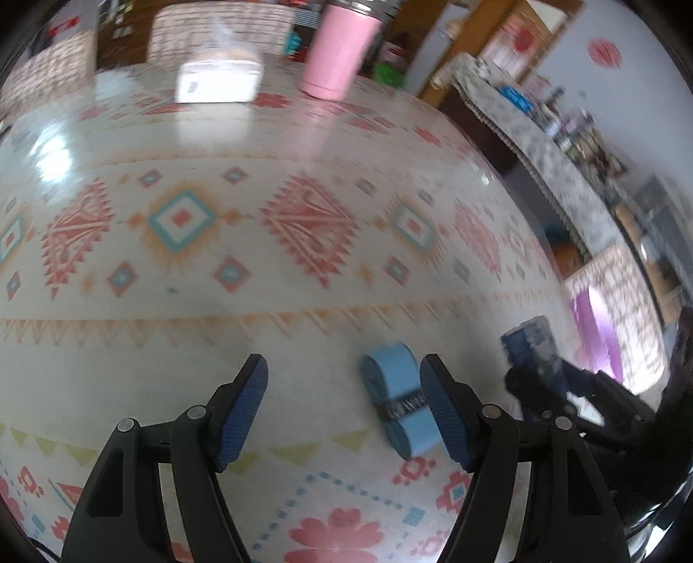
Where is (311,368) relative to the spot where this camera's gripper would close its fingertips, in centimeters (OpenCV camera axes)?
(-1.8, 0.8, 0.7)

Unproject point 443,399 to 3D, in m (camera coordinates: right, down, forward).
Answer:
(0.036, 0.041, 0.087)

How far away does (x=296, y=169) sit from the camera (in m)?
0.210

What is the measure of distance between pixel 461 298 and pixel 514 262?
0.438 ft

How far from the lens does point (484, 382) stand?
17.4cm

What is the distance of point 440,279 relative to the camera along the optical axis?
0.206 metres

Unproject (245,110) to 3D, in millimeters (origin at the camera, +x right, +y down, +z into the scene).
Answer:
(-112, -200, 236)

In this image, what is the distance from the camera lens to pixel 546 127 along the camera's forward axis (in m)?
0.767

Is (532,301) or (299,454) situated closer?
(299,454)

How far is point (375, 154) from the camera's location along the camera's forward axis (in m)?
0.269

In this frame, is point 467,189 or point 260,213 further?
point 467,189

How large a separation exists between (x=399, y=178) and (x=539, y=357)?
0.706 ft

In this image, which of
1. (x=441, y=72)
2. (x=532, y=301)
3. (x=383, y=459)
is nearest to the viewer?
(x=383, y=459)

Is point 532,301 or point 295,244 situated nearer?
point 295,244

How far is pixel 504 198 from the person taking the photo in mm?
364

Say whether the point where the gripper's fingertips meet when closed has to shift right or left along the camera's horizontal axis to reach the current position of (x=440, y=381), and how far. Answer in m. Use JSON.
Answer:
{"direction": "right", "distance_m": 0.037}

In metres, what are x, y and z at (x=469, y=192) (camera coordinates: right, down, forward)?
(0.165, -0.127, 0.311)

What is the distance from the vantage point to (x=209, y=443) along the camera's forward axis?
0.202 ft

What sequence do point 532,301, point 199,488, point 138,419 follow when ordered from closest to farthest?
point 199,488
point 138,419
point 532,301

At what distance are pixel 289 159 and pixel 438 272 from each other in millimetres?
162

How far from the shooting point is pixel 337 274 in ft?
0.567

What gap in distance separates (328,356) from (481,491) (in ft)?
0.361

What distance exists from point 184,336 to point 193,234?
2.63 inches

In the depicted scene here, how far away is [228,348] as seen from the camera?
126 millimetres

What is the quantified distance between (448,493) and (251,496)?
4.67 inches

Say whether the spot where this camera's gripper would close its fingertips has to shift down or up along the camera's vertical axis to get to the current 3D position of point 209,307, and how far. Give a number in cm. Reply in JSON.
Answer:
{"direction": "up", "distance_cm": 2.4}

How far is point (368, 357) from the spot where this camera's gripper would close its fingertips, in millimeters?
15
